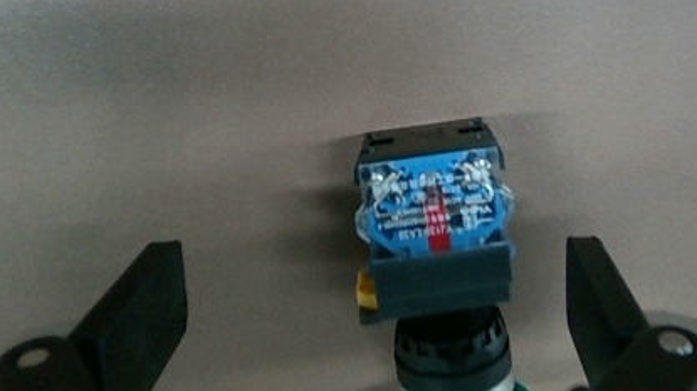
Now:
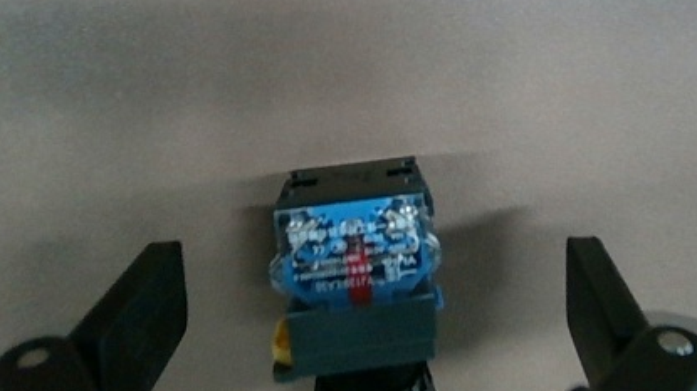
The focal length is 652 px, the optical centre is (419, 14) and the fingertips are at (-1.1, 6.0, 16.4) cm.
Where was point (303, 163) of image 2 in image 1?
[377, 125]
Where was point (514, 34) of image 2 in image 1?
out of view
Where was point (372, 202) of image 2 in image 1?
[448, 156]
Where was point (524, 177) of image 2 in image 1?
[585, 136]
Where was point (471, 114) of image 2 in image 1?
[534, 76]
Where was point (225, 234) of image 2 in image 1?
[307, 191]
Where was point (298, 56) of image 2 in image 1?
[369, 24]
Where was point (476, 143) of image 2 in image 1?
[539, 103]
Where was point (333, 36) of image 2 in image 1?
[401, 4]
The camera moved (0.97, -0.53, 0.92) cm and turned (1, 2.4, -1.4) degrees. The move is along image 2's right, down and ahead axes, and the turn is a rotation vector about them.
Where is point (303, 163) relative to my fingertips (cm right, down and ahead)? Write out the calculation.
In image 1: (377, 125)
Lens distortion: small
Without the rotation = (377, 125) rotated by (-1, -2.4, 1.4) degrees = (346, 136)
Shift in x = 346 - 303 = 43 px
Pixels from centre = 346 - 419 = -73 px
Depth = (focal length * move right - pixels from centre * move ahead) / shift = (652 * 0.97 - (-73) * 0.92) / 43 = (632.44 - (-67.16)) / 43 = 699.6 / 43 = 16.3 cm
Right of the camera = (x - centre x) * depth / focal length = (303 - 419) * 16.3 / 652 = -2.9 cm
Down from the camera = (y - centre y) * depth / focal length = (163 - 14) * 16.3 / 652 = 3.7 cm
Offset = (right, down, depth) - fingertips = (-2.9, 3.7, 16.3) - (-1.1, 6.0, 16.4) = (-1.8, -2.3, -0.1) cm
Would the fingertips close on that exact spot? no
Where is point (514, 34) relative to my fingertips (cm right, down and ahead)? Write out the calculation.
In image 1: out of view, so can't triangulate
Estimated depth ~ 16.6 cm
Right of the camera = (x - centre x) * depth / focal length = (514 - 419) * 16.6 / 652 = 2.4 cm
Down from the camera = (y - centre y) * depth / focal length = (34 - 14) * 16.6 / 652 = 0.5 cm
Offset = (right, down, depth) - fingertips = (2.4, 0.5, 16.6) - (-1.1, 6.0, 16.4) = (3.5, -5.5, 0.2) cm
Would the fingertips close on that exact spot? no
